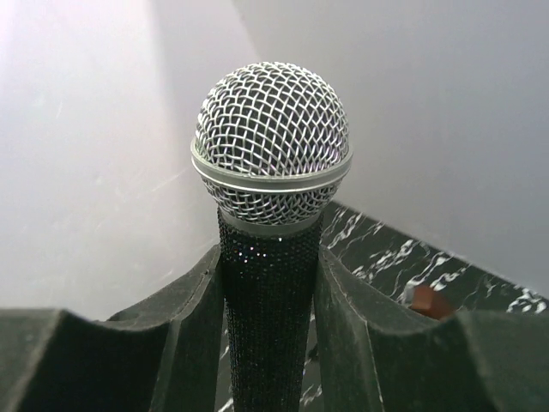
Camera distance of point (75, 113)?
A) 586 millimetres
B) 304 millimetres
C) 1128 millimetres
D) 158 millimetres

A

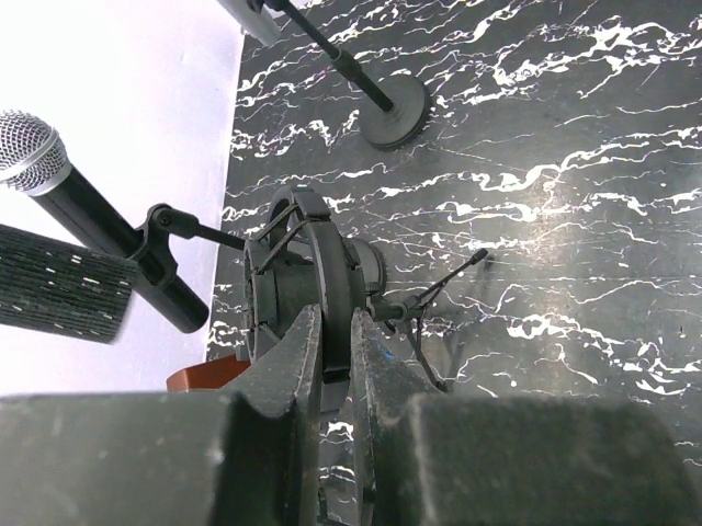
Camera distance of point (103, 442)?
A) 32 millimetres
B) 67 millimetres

A

